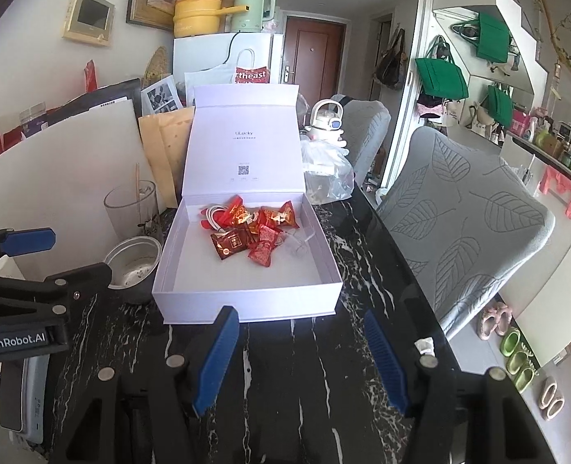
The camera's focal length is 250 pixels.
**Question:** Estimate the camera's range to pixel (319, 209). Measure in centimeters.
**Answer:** That's 52.1 cm.

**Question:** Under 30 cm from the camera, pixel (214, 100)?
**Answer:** no

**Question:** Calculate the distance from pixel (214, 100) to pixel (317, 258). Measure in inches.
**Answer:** About 15.6 in.

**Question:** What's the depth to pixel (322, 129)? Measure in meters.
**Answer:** Maybe 0.630 m.

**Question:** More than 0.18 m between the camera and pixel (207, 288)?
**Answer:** yes

